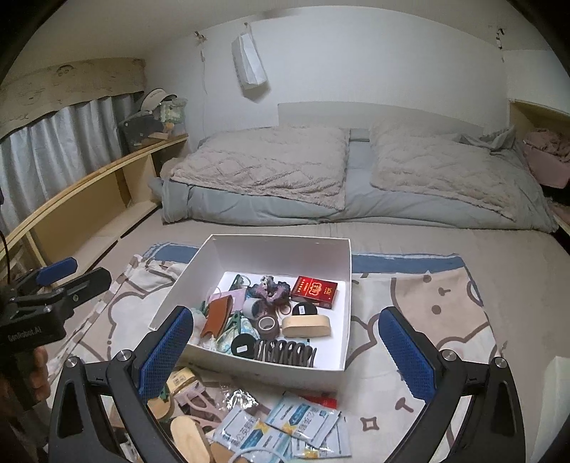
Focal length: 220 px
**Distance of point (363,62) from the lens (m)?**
Close to 0.733 m.

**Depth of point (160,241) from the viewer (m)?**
Estimated at 0.712 m.

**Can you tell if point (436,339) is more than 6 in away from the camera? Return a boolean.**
True

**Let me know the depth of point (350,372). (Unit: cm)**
Maybe 30.9 cm.

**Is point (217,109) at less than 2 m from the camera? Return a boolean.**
True

